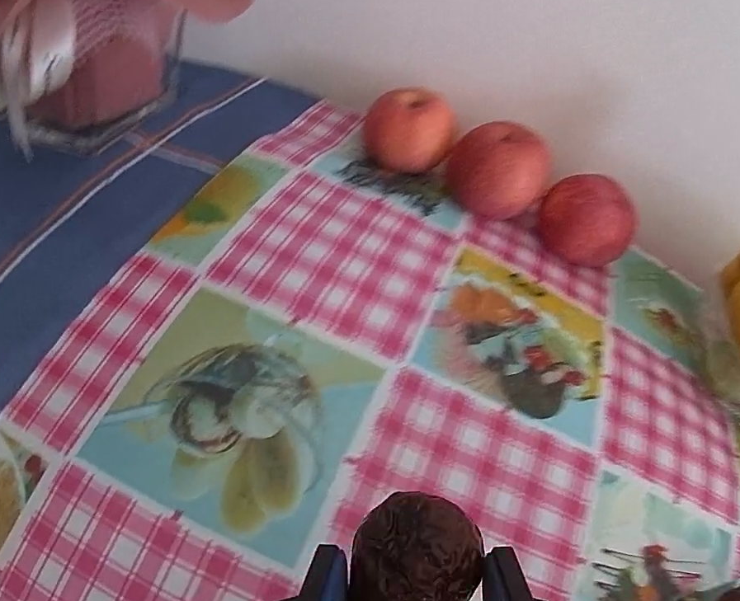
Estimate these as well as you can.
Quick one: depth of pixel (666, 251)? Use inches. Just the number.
16.2
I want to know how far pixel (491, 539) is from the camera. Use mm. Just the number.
209
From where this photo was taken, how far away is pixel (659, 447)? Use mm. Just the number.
264
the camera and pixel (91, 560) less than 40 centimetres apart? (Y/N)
Y
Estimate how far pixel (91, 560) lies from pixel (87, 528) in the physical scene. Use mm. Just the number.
14
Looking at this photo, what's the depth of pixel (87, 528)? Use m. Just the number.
0.173
